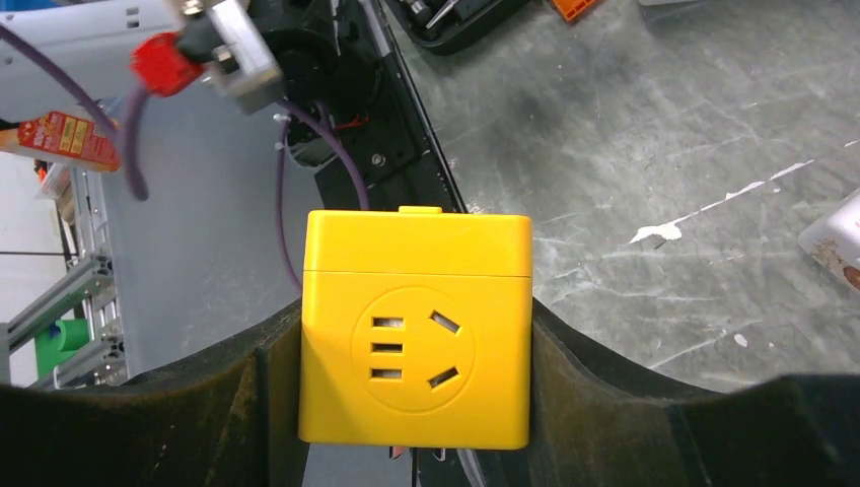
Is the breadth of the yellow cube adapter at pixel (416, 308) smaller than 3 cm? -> No
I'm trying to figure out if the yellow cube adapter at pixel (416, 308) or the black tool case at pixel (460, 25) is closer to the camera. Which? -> yellow cube adapter
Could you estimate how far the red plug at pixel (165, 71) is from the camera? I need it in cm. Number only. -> 17.6
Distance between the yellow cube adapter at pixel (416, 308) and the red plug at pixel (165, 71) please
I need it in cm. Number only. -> 15.1
